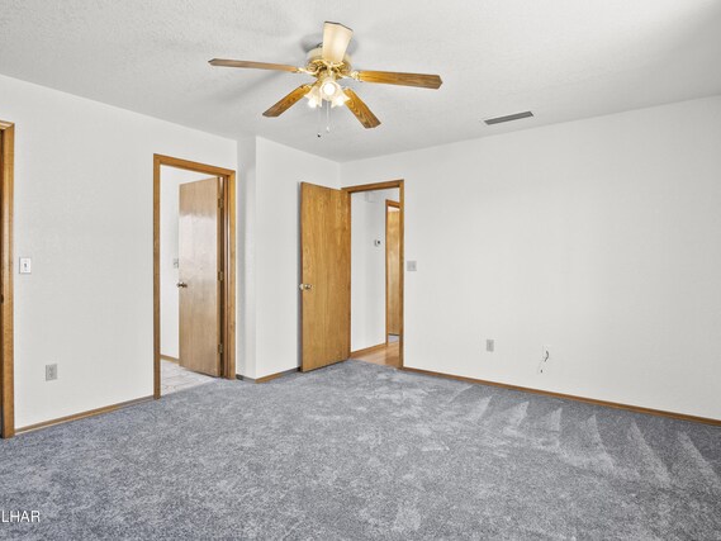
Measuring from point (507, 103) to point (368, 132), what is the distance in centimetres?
127

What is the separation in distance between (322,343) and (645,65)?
12.3 ft

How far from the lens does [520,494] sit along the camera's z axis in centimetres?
213

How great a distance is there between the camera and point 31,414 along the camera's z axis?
2866mm

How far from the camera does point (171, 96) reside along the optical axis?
123 inches

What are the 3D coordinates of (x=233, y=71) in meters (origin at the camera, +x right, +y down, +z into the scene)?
(-0.83, -1.30, 2.70)

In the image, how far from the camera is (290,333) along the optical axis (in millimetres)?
4504

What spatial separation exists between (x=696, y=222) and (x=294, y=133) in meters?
3.43

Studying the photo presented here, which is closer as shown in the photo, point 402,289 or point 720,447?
point 720,447

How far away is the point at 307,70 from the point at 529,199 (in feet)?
8.18

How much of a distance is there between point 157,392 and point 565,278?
3727 millimetres

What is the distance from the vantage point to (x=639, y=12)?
2066 millimetres

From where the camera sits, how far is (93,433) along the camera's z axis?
283cm

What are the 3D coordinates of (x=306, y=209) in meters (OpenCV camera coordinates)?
(-0.60, -0.67, 4.55)

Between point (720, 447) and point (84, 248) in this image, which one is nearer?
point (720, 447)

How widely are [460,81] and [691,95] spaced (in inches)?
69.4

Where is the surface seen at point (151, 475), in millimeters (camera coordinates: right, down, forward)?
(-1168, 1147, 2292)

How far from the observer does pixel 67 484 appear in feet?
7.19

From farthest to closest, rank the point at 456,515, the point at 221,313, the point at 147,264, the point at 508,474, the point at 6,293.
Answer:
1. the point at 221,313
2. the point at 147,264
3. the point at 6,293
4. the point at 508,474
5. the point at 456,515

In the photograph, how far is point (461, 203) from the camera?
428cm

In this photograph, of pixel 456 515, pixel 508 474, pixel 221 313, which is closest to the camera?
pixel 456 515

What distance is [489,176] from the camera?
13.5 feet
